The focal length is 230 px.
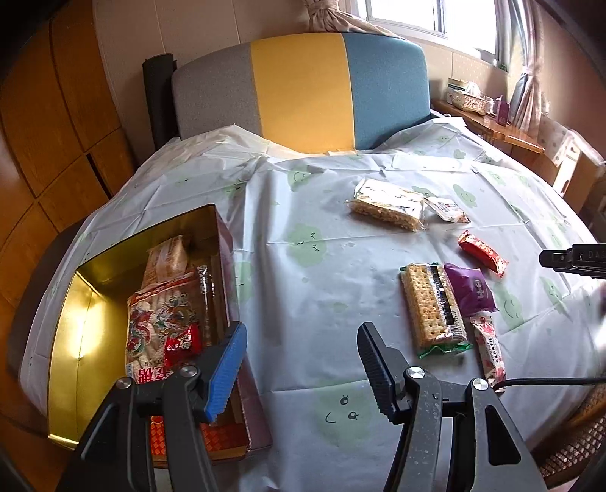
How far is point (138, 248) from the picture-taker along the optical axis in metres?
0.28

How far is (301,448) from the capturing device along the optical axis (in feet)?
0.46

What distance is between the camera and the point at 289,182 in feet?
1.21

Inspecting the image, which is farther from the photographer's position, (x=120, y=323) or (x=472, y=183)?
(x=472, y=183)

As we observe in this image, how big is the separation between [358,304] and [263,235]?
0.15 metres

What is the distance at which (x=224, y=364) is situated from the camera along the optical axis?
0.268ft

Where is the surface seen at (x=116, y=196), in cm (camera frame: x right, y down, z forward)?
(-58.5, -21.4, 53.9)

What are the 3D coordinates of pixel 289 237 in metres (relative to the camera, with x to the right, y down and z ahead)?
(-0.014, -0.032, 0.286)

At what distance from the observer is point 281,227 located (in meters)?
0.30

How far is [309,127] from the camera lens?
83.3 cm

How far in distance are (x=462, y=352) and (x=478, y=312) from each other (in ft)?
0.15

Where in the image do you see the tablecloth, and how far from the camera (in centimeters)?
[322, 235], 28.8 centimeters

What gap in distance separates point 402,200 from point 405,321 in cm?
17.8

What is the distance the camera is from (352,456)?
0.13m

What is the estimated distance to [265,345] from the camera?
0.20 meters

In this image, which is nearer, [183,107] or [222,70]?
[222,70]

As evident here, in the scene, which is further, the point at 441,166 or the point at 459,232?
the point at 441,166

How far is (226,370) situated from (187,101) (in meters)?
1.09
